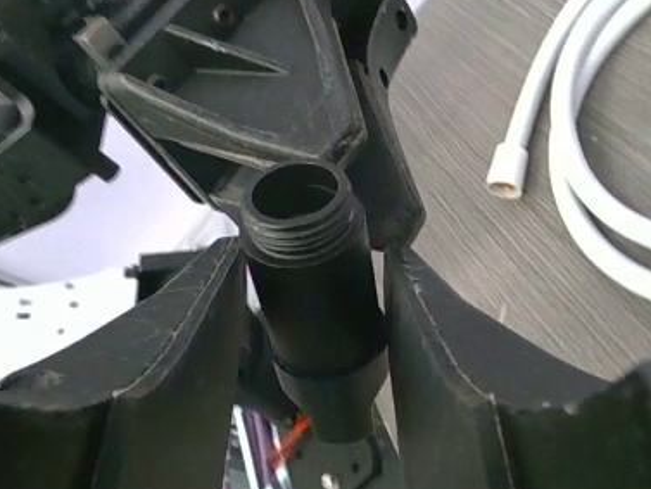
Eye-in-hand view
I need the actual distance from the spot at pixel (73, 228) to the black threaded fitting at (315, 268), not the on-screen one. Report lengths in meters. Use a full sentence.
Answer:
The actual distance between the spot at pixel (73, 228) and the black threaded fitting at (315, 268) is close to 0.671 m.
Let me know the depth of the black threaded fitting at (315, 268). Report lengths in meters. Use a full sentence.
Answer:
The black threaded fitting at (315, 268) appears at a camera distance of 0.119 m.
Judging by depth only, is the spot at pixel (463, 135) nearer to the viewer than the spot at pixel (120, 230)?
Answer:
yes
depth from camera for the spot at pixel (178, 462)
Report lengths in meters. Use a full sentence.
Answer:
The spot at pixel (178, 462) is at a depth of 0.090 m.
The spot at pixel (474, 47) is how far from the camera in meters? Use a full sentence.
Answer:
The range from the camera to the spot at pixel (474, 47) is 0.521 m.
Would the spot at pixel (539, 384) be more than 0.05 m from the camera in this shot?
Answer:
yes
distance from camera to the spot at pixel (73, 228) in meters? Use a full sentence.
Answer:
Measured from the camera, the spot at pixel (73, 228) is 0.732 m away.
